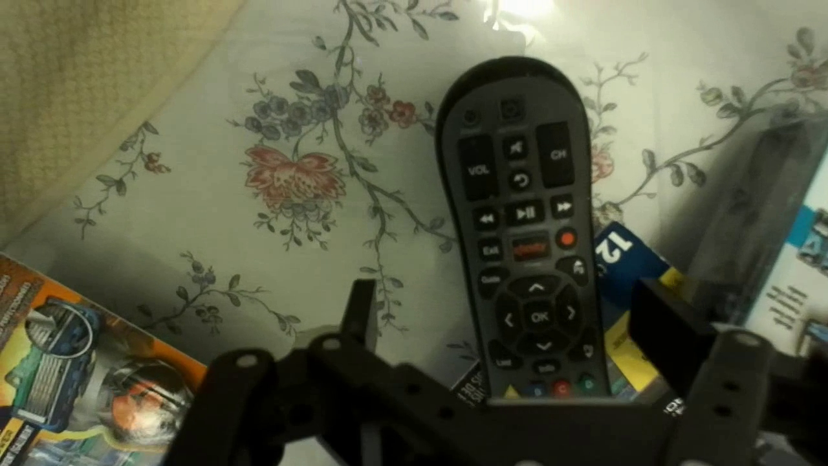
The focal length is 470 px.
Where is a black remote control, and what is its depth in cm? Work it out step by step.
Position in the image: (537, 195)
Edge pixels: (460, 244), (592, 226)
Size in the image = √((592 − 460)² + (244 − 226)²) = 133 px
Physical size ≈ 4.5 cm
Distance = focal length × physical size ÷ size in the image = 470 × 4.5 ÷ 133 = 15.9 cm
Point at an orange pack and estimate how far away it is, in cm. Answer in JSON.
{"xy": [59, 310], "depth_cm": 17.8}
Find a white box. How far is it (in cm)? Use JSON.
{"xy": [786, 292], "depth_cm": 16.1}
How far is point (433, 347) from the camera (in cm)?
21.6
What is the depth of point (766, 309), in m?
0.160
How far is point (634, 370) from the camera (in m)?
0.202
